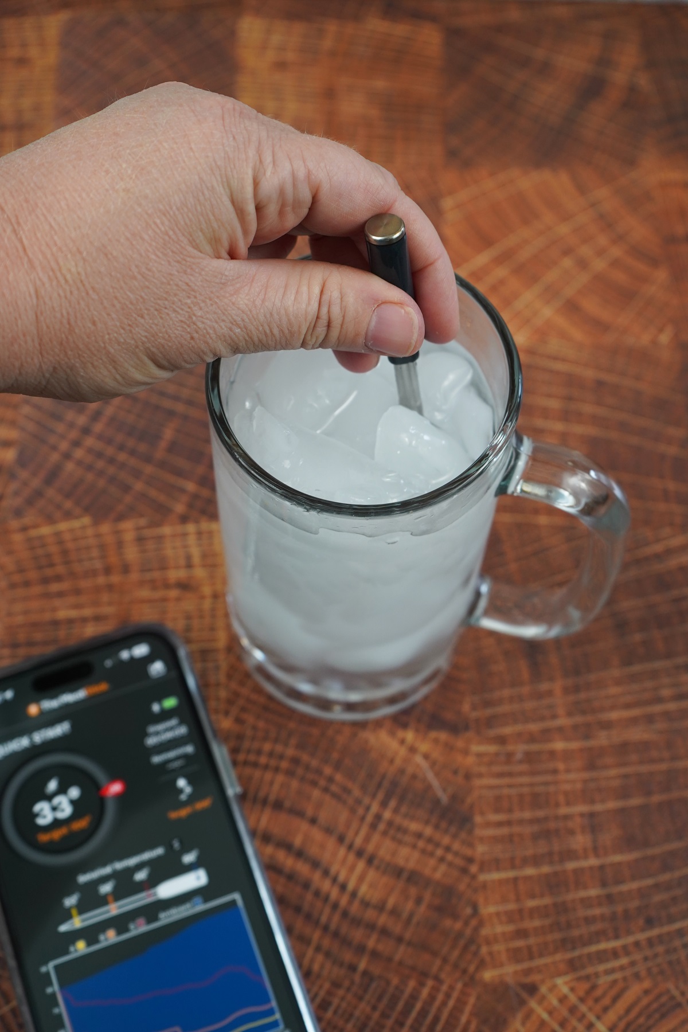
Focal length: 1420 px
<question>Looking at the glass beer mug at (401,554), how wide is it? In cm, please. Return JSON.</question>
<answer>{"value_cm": 12.0}</answer>
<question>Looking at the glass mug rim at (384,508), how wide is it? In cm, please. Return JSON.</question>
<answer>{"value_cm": 7.7}</answer>
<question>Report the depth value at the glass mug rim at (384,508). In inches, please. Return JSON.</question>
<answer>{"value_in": 14.7}</answer>
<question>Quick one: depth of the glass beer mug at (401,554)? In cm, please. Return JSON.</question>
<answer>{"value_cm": 39.8}</answer>
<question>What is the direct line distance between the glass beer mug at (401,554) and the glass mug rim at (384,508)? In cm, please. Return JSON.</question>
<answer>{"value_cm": 2.8}</answer>
